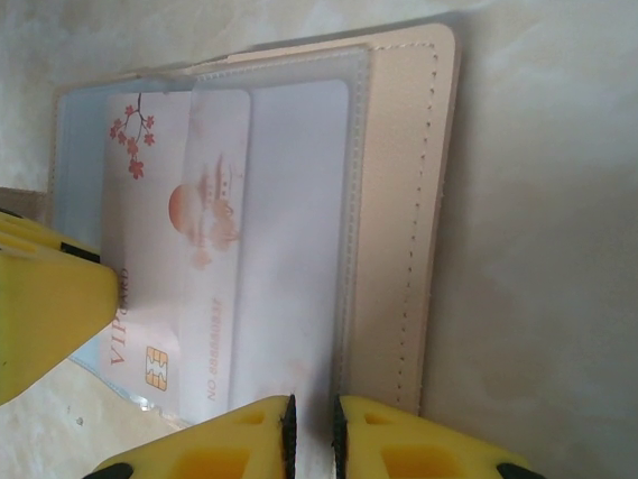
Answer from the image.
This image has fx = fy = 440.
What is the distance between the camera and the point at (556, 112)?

0.074 m

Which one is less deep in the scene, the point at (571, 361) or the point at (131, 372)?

the point at (571, 361)

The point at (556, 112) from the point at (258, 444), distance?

0.073 m

